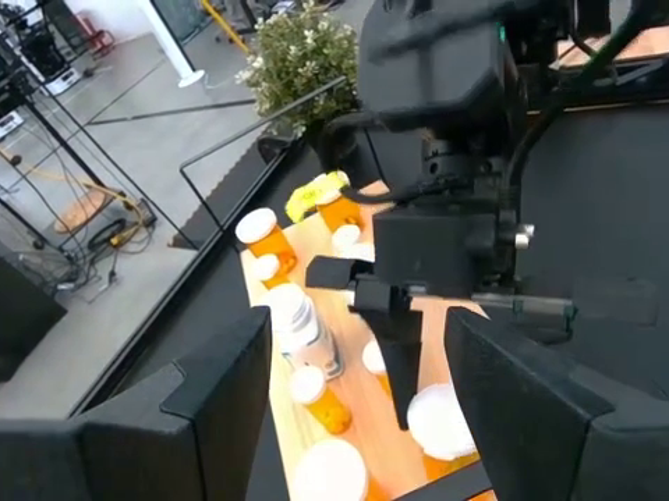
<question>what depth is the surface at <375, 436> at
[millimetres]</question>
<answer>about 336 mm</answer>
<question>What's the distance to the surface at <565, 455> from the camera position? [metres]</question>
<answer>about 0.064 m</answer>
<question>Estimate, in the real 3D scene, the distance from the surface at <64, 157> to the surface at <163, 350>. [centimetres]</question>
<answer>about 349.6 cm</answer>
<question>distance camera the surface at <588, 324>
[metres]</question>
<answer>about 0.387 m</answer>
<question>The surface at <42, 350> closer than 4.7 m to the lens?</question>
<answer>yes</answer>
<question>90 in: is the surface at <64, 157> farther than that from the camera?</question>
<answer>yes</answer>
